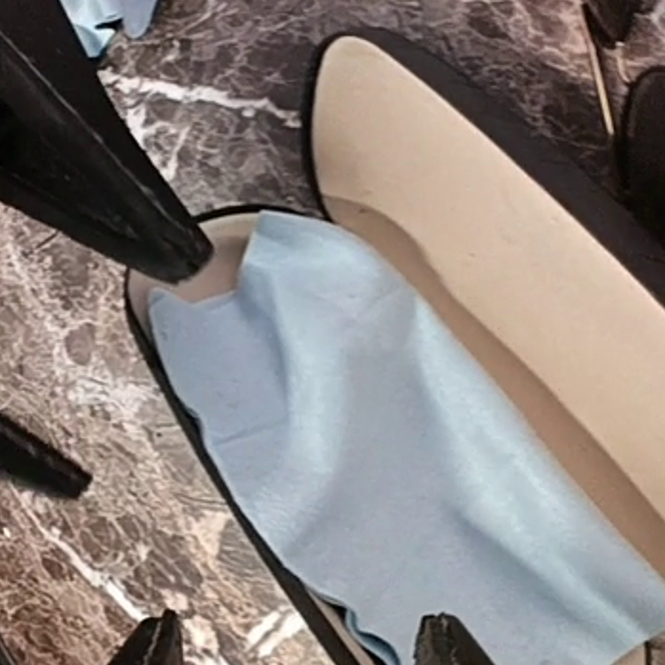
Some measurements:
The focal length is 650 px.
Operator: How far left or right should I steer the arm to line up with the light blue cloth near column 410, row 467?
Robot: Right: 2.4 cm.
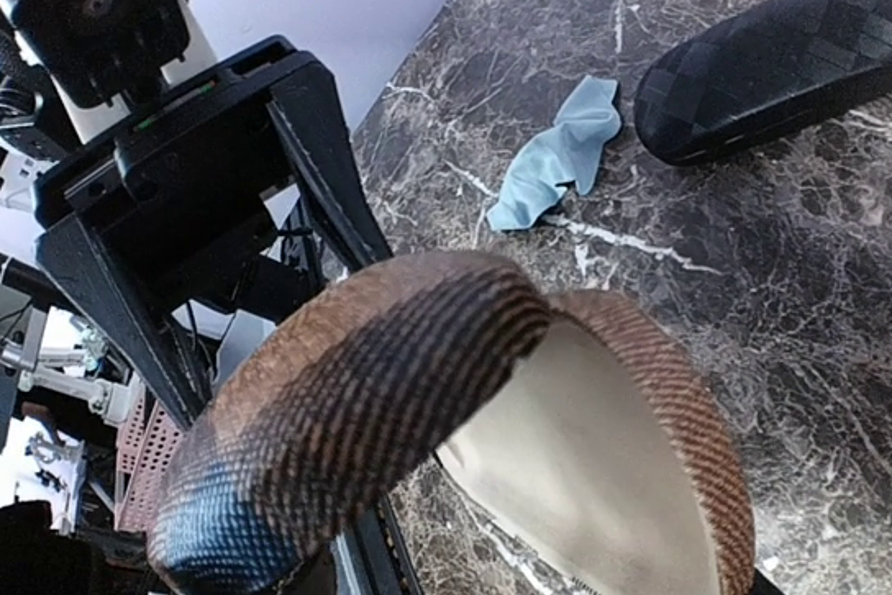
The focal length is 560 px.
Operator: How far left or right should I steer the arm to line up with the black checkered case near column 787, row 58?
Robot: Right: 11.7 cm.
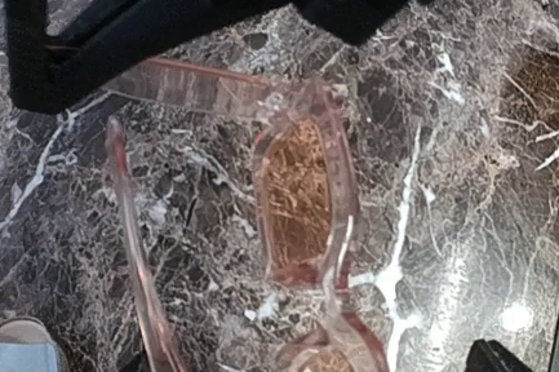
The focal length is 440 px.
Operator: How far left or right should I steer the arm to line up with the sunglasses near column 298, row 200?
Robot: Left: 1.1 cm.
